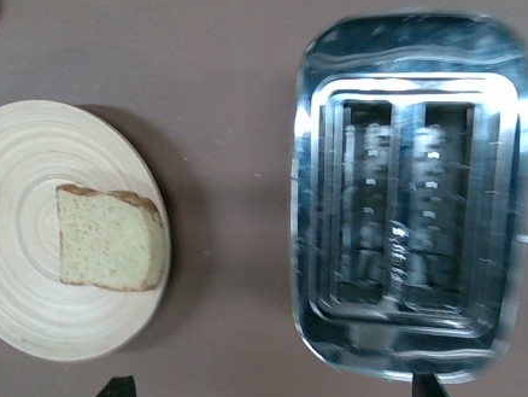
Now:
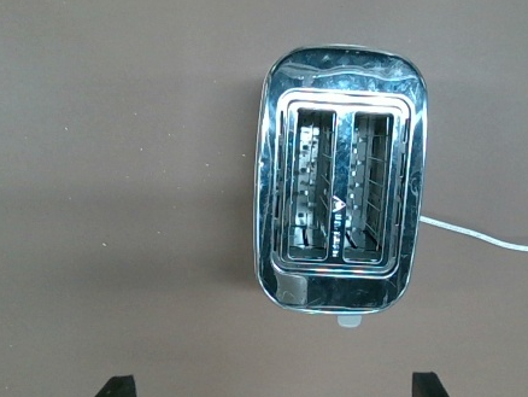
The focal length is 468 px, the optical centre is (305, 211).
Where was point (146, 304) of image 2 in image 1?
[195, 333]
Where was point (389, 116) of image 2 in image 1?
[470, 106]
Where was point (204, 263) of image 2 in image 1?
[257, 290]
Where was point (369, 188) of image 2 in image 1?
[454, 205]
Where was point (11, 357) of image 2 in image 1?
[65, 381]
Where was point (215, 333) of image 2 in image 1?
[271, 371]
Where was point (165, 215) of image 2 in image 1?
[213, 234]
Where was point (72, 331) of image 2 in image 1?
[122, 358]
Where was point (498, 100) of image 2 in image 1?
out of view
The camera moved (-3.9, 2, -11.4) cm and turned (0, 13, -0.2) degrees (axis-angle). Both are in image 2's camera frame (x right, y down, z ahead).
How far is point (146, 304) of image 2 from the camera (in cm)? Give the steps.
Same point in image 1: (195, 333)
Lens distortion: small
Without the rotation = (195, 333) rotated by (0, -13, 0.2) degrees = (74, 343)
Disparity in x = 74 - 146 = -72 px
Pixels from centre = 74 - 305 = -231 px
Depth = (focal length * move right - pixels from centre * move ahead) / disparity = (468 * (-3.9) - (-231) * (-11.4)) / (-72) = (-1825.2 - 2633.4) / (-72) = -4458.6 / (-72) = 61.9 cm
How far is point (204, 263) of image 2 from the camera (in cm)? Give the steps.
Same point in image 1: (257, 290)
Lens distortion: small
Without the rotation = (257, 290) rotated by (0, -13, 0.2) degrees = (145, 294)
Disparity in x = 145 - 204 = -59 px
Pixels from centre = 145 - 305 = -160 px
Depth = (focal length * move right - pixels from centre * move ahead) / disparity = (468 * (-3.9) - (-160) * (-11.4)) / (-59) = (-1825.2 - 1824) / (-59) = -3649.2 / (-59) = 61.9 cm
